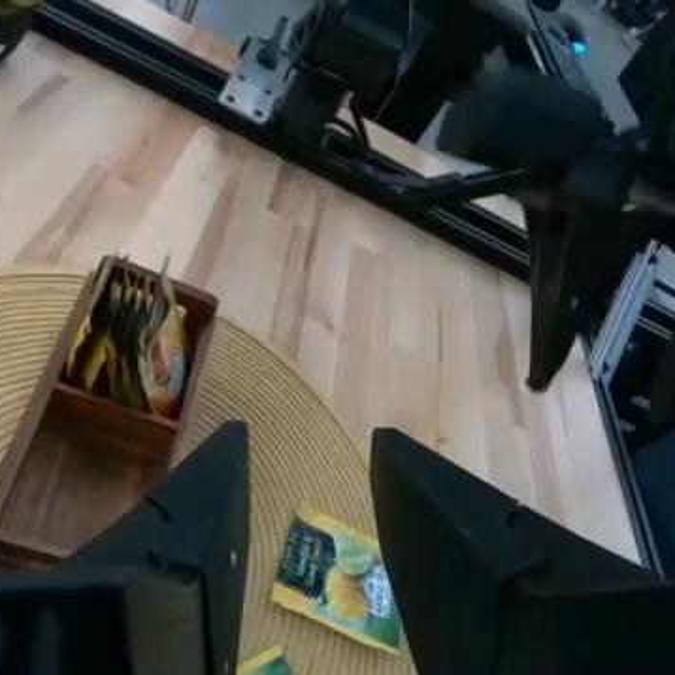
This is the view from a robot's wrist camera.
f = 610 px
the wooden tray seen at (93, 451) left or right of hand: Left
hand-cam up/down offset from the tool axis to the wooden tray seen at (93, 451): 11 cm down
